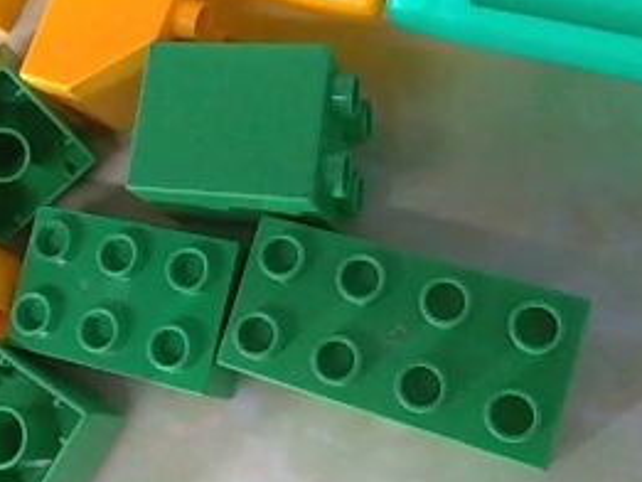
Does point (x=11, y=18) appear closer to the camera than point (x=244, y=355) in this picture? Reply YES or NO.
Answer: NO
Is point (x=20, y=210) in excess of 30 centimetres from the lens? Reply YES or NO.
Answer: NO
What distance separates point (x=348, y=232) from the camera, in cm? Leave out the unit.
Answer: 21.1
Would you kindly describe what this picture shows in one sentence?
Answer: Several green toy building bricks lie on a plain surface, with orange pieces and a turquoise object partly visible at the edges.
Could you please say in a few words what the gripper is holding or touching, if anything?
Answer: No gripper is visible.
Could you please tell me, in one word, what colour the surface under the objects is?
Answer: Grey
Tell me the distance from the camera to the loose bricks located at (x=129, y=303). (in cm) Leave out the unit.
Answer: 19.6
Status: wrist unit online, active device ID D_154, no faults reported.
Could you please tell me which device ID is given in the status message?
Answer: The active device ID is D_154.
